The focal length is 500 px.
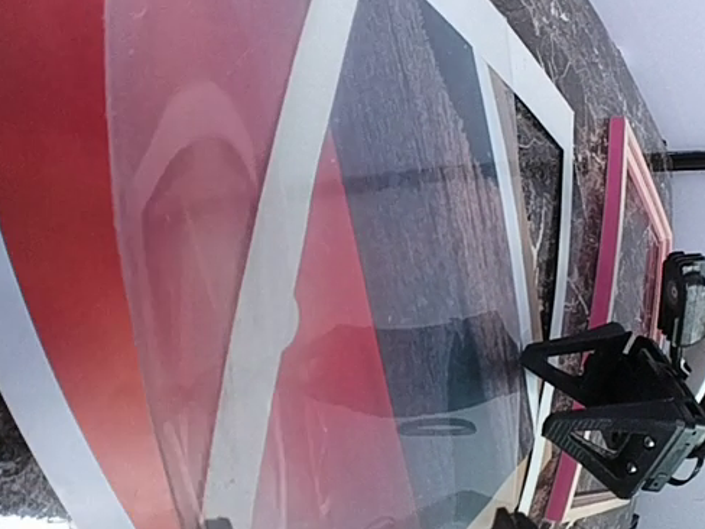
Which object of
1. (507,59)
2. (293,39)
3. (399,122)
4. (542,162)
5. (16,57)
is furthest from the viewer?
(542,162)

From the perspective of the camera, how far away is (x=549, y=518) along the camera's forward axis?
0.394m

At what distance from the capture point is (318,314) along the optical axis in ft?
0.658

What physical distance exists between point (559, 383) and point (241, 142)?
27.7cm

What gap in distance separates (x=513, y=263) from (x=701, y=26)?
1.620 ft

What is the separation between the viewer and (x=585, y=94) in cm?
43.9

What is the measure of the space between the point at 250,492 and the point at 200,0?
186 millimetres

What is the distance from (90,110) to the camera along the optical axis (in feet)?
0.442

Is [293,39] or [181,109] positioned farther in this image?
[293,39]

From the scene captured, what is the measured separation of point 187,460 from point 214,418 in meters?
0.018

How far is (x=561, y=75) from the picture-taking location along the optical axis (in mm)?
393

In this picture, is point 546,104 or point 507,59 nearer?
point 507,59

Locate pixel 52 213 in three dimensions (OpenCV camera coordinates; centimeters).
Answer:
(-8.9, -1.6, 12.9)

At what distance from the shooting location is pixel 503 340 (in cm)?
31.0

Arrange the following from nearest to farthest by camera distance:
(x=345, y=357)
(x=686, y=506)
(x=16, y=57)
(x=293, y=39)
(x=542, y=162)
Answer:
(x=16, y=57)
(x=293, y=39)
(x=345, y=357)
(x=542, y=162)
(x=686, y=506)

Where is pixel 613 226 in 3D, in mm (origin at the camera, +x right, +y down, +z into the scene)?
(265, -40, 457)

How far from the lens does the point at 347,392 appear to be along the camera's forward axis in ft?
0.698

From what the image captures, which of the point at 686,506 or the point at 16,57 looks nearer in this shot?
the point at 16,57

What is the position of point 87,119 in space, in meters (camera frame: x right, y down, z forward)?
(-0.082, -0.045, 0.134)

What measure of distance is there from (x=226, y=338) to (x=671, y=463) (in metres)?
0.267

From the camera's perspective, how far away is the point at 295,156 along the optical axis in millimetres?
191

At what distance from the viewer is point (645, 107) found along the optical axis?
64.6 centimetres

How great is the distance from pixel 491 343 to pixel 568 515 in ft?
0.794
